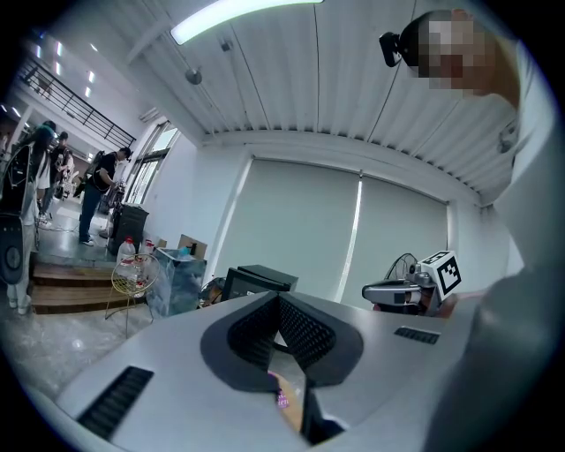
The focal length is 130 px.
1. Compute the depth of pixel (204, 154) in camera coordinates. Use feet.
approximately 7ft
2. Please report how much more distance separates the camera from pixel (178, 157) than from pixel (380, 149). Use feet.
approximately 3ft
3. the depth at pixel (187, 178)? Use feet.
approximately 7ft
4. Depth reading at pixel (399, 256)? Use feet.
approximately 5ft
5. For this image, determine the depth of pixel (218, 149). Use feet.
approximately 7ft
